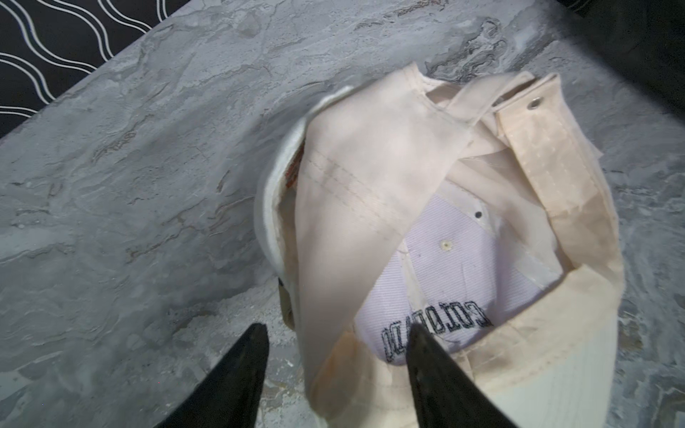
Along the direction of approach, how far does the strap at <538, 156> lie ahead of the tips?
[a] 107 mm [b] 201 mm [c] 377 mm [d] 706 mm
a
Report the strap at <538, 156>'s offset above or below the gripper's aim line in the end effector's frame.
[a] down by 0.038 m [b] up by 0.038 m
b
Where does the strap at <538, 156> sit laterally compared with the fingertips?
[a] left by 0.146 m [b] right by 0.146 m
b
